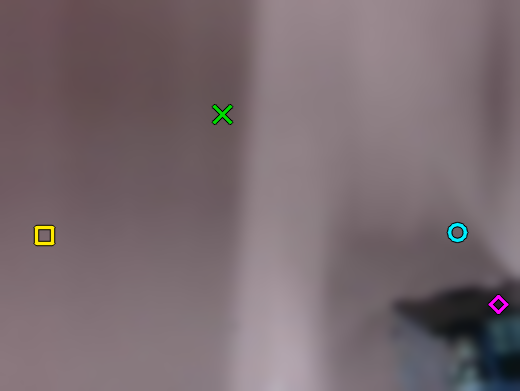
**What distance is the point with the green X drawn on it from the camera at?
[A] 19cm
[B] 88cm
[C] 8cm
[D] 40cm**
A

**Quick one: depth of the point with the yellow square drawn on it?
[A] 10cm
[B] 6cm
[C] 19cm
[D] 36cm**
C

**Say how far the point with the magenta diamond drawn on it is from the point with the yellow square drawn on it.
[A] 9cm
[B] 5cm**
A

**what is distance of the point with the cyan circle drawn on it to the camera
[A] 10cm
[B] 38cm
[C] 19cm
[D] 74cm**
C

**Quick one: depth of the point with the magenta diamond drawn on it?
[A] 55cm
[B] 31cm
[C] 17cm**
C

